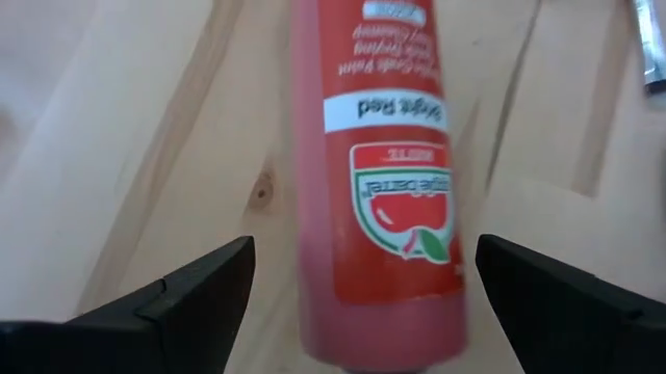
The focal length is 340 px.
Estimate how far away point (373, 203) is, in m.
0.081
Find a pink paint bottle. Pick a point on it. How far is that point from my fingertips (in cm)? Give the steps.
Where the fingertips would meet: pixel (367, 249), depth ~ 11.0 cm
Pink paint bottle: pixel (382, 284), depth ~ 7.8 cm
Forward = object depth - fingertip depth = 7.8 - 11.0 = -3.2 cm
Right of the fingertips ~ 0.1 cm
Down from the fingertips ~ 0.3 cm
Total distance = sqrt(forward**2 + right**2 + down**2) = sqrt((-3.2)**2 + 0.1**2 + 0.3**2) = 3.2 cm
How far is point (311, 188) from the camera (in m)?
0.091
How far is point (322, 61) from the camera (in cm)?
9.1
